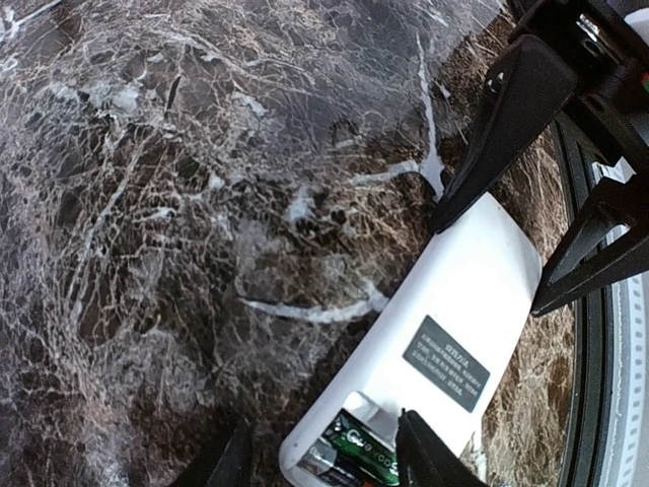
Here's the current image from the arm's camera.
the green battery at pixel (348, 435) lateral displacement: right 0.7 cm
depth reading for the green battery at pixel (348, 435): 9.0 cm
